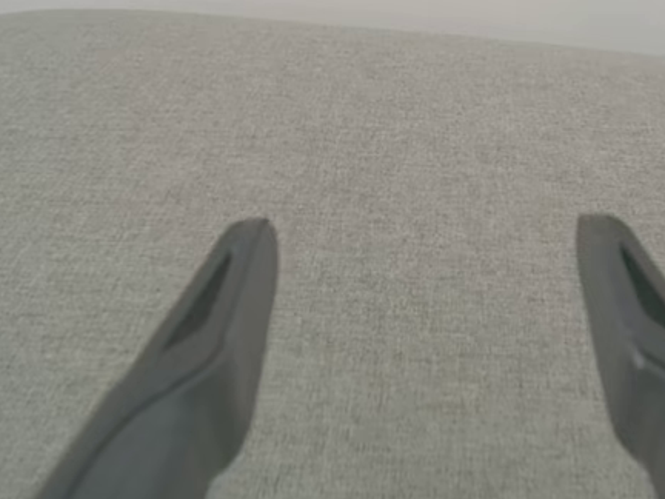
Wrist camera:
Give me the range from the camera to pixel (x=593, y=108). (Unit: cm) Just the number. 34
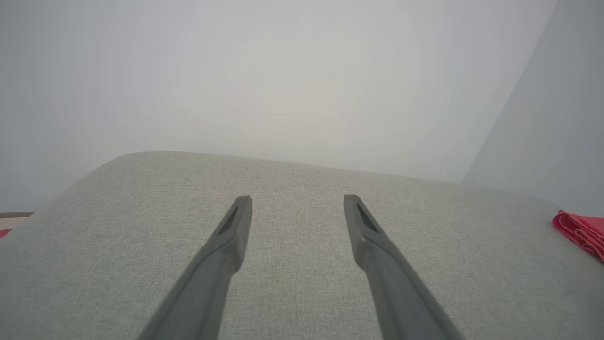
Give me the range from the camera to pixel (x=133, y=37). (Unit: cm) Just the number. 53
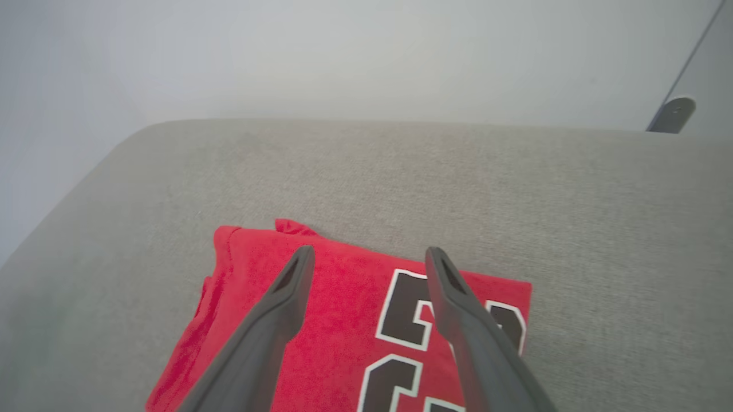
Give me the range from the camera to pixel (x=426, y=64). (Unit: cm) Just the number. 47
